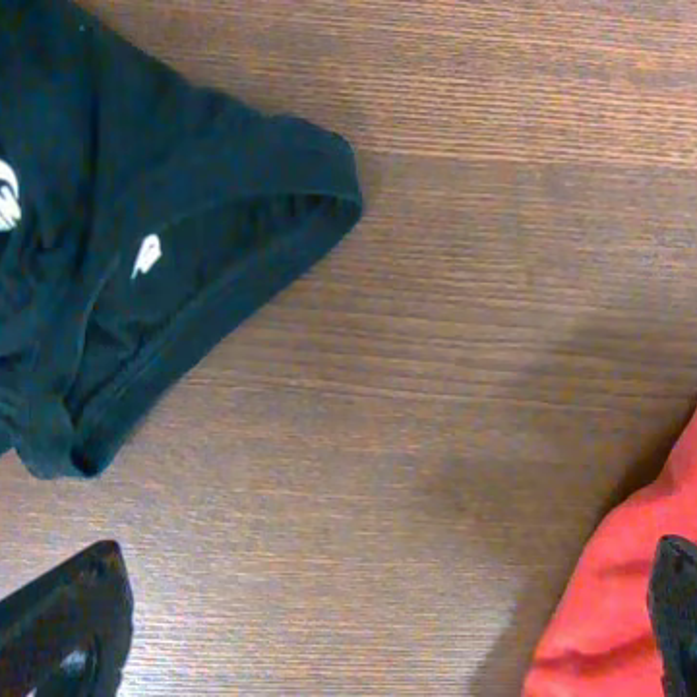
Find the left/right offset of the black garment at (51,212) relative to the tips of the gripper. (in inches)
My estimate is 5.1 in to the left.
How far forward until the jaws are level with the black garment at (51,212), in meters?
Roughly 0.166 m ahead of the tips.
